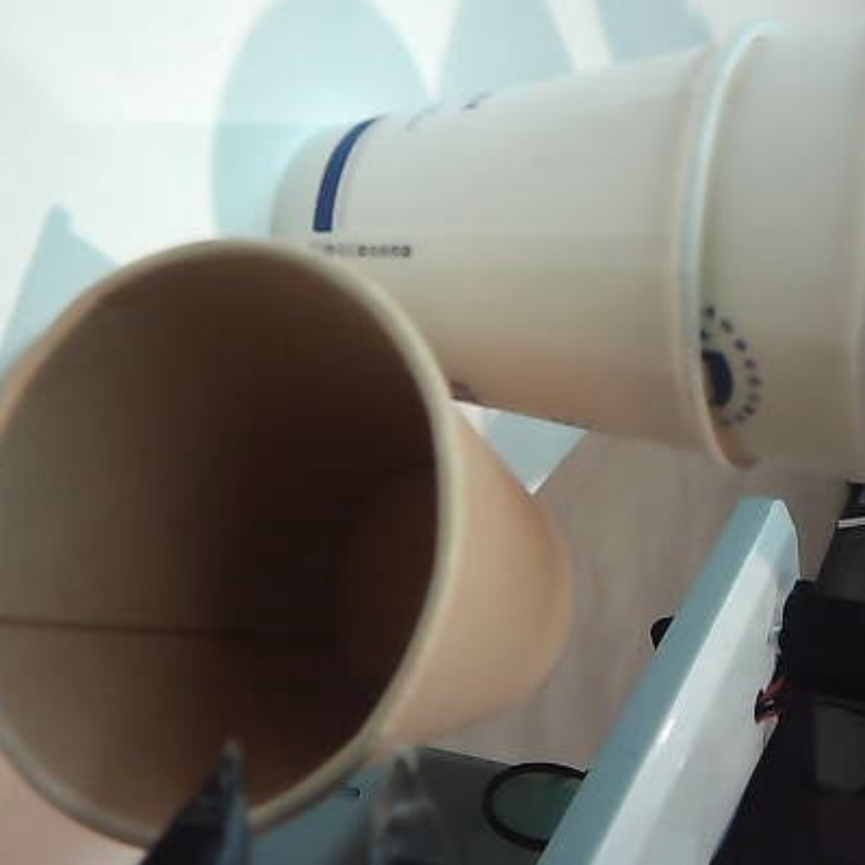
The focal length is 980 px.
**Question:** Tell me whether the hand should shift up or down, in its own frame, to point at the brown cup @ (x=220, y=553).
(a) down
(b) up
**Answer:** (a) down

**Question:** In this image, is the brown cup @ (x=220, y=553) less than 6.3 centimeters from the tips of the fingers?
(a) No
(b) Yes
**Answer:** (a) No

